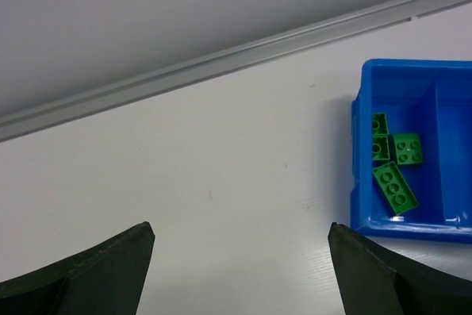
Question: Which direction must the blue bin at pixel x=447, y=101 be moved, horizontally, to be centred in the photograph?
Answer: left

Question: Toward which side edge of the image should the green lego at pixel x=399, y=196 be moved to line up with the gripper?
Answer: left

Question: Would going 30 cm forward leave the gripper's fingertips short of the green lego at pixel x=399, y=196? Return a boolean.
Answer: false

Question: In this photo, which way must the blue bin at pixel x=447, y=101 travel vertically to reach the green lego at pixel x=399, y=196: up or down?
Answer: down

